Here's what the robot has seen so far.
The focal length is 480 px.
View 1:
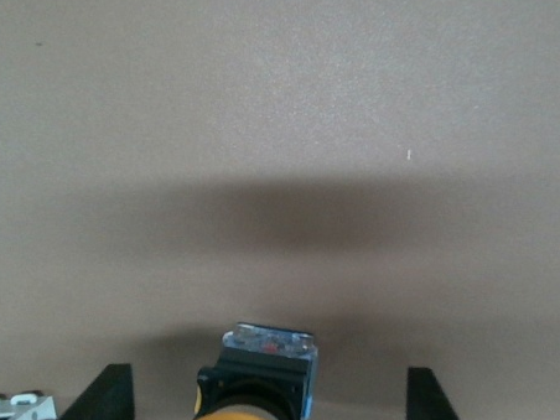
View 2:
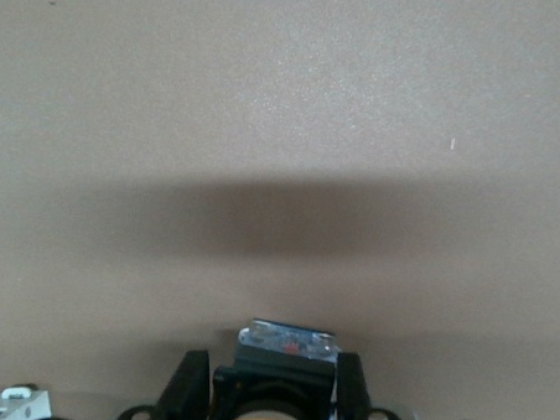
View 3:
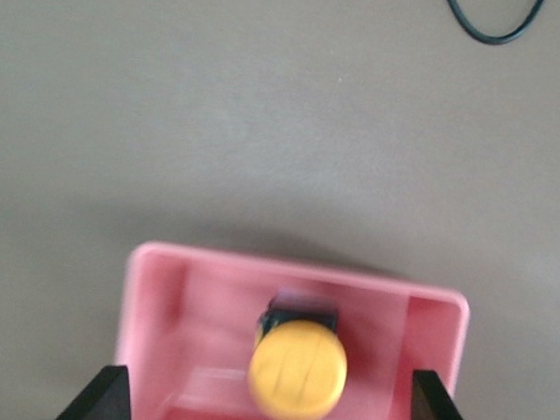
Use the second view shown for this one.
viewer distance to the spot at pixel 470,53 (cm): 16.5
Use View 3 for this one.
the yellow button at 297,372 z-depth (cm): 19.1
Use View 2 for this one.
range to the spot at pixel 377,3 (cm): 16.6
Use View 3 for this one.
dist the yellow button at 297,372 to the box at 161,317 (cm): 8.3
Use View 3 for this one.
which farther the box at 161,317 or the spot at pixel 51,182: spot at pixel 51,182
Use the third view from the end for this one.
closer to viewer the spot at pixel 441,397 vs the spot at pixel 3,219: spot at pixel 441,397
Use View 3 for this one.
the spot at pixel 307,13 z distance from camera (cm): 26.4
